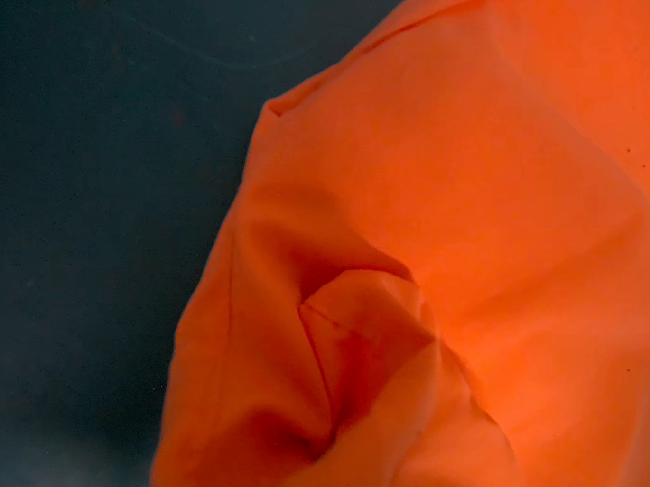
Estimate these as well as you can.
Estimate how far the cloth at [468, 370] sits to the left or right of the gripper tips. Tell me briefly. Something like 6.3 cm to the right.
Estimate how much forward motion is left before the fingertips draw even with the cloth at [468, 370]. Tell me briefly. 4.3 cm from the fingertips.
